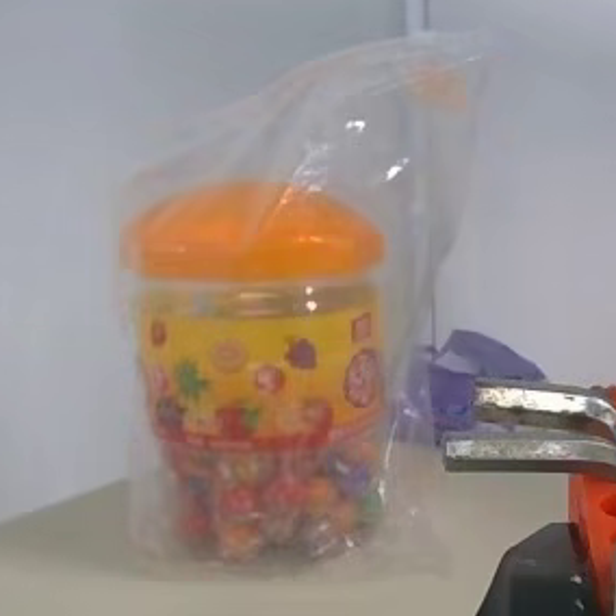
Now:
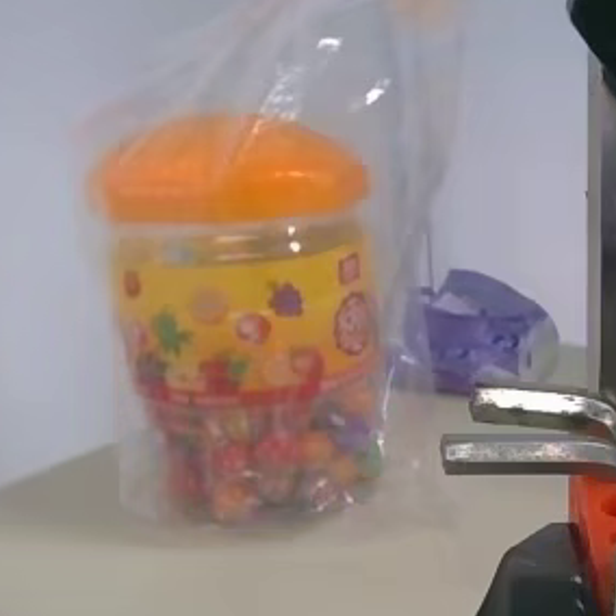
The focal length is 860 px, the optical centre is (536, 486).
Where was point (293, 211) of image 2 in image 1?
[313, 273]
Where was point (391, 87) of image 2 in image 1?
[409, 166]
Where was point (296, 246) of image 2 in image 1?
[312, 305]
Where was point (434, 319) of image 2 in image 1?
[437, 376]
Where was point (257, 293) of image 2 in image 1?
[274, 347]
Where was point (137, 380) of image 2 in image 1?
[156, 422]
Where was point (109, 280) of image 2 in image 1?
[136, 330]
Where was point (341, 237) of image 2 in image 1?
[355, 298]
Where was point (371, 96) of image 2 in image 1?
[391, 173]
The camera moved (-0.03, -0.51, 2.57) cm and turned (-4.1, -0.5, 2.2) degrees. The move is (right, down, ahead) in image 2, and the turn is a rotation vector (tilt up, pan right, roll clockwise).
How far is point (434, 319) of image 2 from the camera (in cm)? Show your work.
Same point in image 1: (437, 376)
Lens distortion: small
Corrected for the turn = (437, 376) rotated by (4.1, 0.5, -2.2) degrees = (438, 317)
Shift in x = 438 - 434 = 4 px, too small to triangulate
Depth: about 65.9 cm
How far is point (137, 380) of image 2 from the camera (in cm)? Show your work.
Same point in image 1: (156, 422)
Lens distortion: small
Corrected for the turn = (156, 422) rotated by (4.1, 0.5, -2.2) degrees = (159, 375)
Shift in x = 159 - 137 = 22 px
Pixels from centre = 159 - 536 = -377 px
Depth = (focal length * move right - pixels from centre * move ahead) / shift = (860 * (-0.03) - (-377) * 2.57) / 22 = (-25.8 - (-968.89)) / 22 = 943.09 / 22 = 42.9 cm
